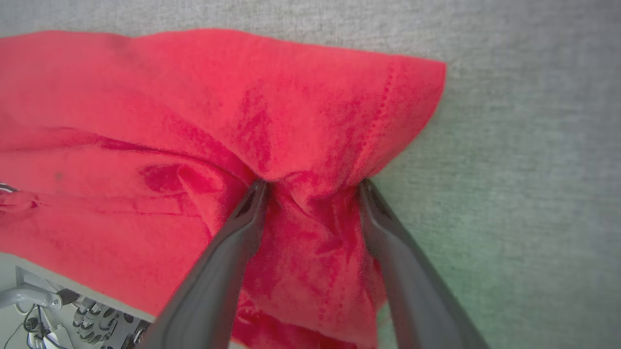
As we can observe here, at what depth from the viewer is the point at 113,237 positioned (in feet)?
0.491

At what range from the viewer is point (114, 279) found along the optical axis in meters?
0.151

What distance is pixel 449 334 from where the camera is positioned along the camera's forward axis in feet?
0.170

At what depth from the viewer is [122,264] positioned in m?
0.151

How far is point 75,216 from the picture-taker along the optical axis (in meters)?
0.157
